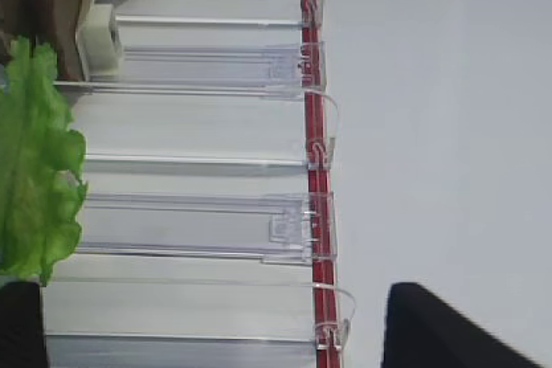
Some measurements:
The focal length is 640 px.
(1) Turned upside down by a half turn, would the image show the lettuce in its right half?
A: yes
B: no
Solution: A
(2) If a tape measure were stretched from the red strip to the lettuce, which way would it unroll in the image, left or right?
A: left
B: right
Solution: A
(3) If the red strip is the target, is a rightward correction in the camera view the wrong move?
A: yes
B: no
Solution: B
